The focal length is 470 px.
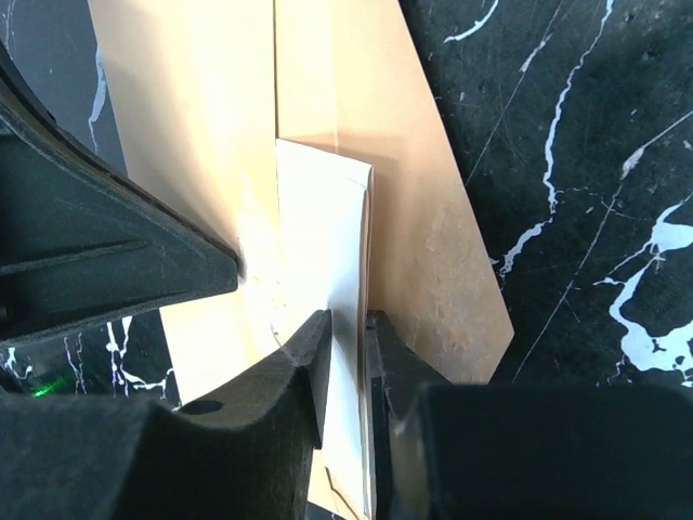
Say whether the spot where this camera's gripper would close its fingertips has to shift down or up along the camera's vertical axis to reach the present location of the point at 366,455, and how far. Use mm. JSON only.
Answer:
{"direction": "down", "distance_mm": 53}

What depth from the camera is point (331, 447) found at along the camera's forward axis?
185mm

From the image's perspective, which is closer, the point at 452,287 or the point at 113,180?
the point at 452,287

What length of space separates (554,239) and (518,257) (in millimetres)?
11

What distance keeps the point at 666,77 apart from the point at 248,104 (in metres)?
0.120

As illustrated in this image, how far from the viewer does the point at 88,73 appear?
206 millimetres

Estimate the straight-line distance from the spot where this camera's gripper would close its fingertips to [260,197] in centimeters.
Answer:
5.5

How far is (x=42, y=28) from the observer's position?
0.215 m

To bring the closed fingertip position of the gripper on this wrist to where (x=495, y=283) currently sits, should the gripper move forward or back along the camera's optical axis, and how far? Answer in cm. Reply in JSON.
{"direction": "back", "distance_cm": 1.8}

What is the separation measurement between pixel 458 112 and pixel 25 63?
220mm

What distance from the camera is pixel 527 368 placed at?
5.30 inches

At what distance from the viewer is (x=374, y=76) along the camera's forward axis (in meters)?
0.132

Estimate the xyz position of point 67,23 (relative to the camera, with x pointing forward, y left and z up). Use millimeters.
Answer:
(203, 117, 100)

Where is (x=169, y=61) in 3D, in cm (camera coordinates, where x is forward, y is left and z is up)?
(17.5, 6.4, 7.3)

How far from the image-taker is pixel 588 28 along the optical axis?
101mm

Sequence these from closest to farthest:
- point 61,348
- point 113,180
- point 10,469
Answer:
point 10,469
point 113,180
point 61,348

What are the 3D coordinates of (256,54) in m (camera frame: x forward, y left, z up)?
(0.152, 0.029, 0.066)

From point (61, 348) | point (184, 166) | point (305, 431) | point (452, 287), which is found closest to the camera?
point (305, 431)

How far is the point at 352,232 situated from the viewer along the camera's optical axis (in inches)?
5.66

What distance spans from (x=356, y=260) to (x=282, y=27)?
0.244 feet

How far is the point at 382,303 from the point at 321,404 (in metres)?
0.044

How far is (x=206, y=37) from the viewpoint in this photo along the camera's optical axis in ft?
0.529

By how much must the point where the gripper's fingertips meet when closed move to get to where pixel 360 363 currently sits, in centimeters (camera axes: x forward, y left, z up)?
(1.0, -0.5, -1.6)

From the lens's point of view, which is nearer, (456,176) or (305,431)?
(305,431)

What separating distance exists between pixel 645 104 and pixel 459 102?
0.141ft

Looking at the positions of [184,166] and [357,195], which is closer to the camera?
[357,195]

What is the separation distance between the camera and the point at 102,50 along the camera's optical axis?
19.5cm
